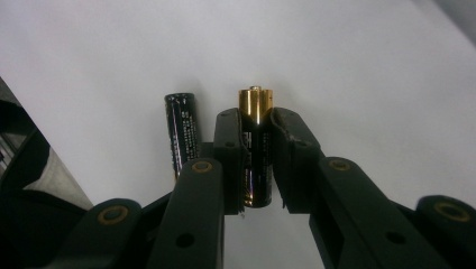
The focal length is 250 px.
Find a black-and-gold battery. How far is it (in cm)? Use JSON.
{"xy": [255, 98], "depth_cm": 9.5}
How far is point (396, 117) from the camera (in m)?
0.105
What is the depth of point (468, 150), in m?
0.101
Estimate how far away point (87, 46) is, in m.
0.131
